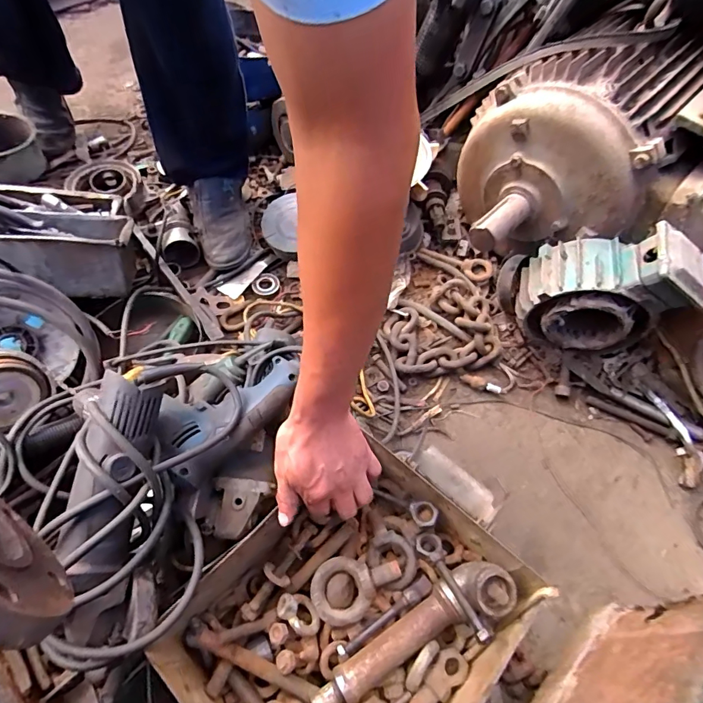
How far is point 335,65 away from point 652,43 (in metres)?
0.706

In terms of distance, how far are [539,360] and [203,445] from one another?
561 millimetres

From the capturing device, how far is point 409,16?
23.6 centimetres

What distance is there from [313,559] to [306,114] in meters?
0.452

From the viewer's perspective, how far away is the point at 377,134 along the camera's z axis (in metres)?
0.248

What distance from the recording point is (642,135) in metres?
0.593

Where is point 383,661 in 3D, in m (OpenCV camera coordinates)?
(0.032, 0.315, 0.439)

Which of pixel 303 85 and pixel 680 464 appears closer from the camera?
pixel 303 85

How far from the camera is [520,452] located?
2.142 ft

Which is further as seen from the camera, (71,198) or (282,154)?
(282,154)

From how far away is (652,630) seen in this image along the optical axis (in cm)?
37.9

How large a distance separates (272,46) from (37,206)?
68.4cm

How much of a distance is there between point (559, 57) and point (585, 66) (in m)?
0.046

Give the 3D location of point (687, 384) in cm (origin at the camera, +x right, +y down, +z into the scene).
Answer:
(51.9, 5.1, 67.4)

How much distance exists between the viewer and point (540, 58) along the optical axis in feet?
2.172

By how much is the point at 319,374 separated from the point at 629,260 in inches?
19.81

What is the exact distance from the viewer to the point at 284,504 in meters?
0.439

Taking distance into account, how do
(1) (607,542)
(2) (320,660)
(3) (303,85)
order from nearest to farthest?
1. (3) (303,85)
2. (2) (320,660)
3. (1) (607,542)

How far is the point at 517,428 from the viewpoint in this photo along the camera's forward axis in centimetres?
68.0

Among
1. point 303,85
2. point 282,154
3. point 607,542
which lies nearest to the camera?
point 303,85

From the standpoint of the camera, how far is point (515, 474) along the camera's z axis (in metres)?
0.641

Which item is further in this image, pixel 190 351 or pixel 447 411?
pixel 447 411

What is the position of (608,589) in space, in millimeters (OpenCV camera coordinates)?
(341, 316, 579)
